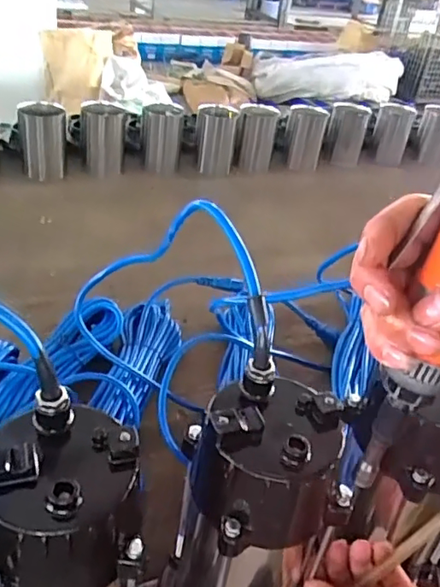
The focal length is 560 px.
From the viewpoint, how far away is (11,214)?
1.027 metres

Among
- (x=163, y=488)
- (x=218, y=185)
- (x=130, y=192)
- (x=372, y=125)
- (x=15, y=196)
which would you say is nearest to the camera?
(x=163, y=488)

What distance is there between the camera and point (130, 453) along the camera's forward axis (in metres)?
0.305

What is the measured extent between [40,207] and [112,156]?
0.741 ft

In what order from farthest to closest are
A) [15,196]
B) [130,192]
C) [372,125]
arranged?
[372,125]
[130,192]
[15,196]

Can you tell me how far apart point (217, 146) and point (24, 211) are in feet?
1.506

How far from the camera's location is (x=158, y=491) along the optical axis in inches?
21.96

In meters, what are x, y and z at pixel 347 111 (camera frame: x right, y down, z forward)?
(0.332, -0.476, 1.452)

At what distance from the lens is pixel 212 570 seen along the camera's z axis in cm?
46.7

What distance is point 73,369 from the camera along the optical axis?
2.120ft

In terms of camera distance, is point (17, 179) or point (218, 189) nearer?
point (17, 179)

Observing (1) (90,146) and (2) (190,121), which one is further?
(2) (190,121)

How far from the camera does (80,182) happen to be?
1182 mm

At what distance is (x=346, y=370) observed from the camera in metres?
0.685

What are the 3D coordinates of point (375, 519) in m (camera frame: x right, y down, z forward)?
(0.127, 0.185, 0.464)

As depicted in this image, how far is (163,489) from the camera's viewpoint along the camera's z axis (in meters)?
0.559

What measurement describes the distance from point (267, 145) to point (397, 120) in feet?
1.297

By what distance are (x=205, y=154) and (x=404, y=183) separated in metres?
0.546

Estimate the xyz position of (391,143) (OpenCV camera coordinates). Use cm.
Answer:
(47.3, -41.3, 153.5)

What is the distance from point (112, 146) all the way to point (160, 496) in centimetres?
83.0

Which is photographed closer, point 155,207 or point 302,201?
point 155,207

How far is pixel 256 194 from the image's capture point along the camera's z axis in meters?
1.315

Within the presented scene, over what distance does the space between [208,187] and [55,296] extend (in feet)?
1.885
